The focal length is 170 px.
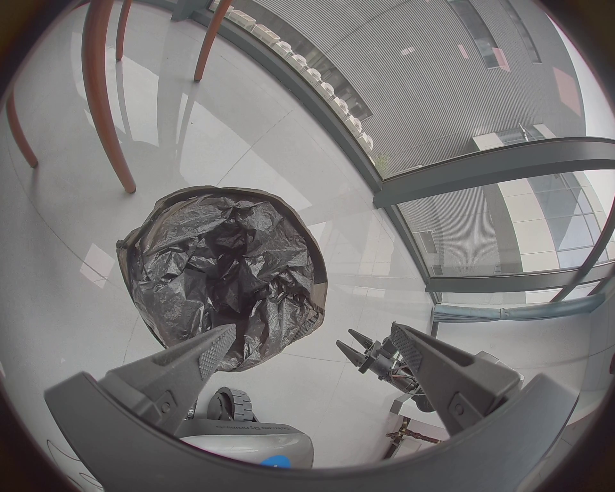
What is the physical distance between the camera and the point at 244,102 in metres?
0.45

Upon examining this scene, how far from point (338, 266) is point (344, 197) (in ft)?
1.05

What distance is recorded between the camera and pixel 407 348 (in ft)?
0.23

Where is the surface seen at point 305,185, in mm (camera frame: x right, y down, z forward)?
(-11, -225, 597)

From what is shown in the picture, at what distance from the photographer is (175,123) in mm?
306

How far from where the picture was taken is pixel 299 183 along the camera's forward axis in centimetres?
58.2

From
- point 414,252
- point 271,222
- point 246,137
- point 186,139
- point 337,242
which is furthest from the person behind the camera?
point 414,252

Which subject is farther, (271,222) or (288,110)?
(288,110)

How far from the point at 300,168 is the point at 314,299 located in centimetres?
52.9

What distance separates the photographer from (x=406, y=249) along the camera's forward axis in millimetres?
1160

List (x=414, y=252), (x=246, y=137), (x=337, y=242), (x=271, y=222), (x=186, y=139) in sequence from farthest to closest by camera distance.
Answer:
(x=414, y=252) → (x=337, y=242) → (x=246, y=137) → (x=186, y=139) → (x=271, y=222)

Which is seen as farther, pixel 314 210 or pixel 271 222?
pixel 314 210

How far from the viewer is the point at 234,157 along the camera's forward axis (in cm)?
42.8

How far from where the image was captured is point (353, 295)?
2.267 ft

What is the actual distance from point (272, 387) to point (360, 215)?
0.81 meters

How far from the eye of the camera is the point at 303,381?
0.49 meters

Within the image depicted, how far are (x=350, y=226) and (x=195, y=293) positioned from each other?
0.68 m

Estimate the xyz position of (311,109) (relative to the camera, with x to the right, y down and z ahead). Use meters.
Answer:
(0.017, -0.661, 0.662)

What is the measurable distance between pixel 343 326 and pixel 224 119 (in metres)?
0.87

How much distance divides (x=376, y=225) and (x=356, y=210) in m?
0.20

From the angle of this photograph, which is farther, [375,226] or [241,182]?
[375,226]

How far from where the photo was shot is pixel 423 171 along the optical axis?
74.4 centimetres

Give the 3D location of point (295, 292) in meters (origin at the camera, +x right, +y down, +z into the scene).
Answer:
(-0.017, 0.063, 0.222)
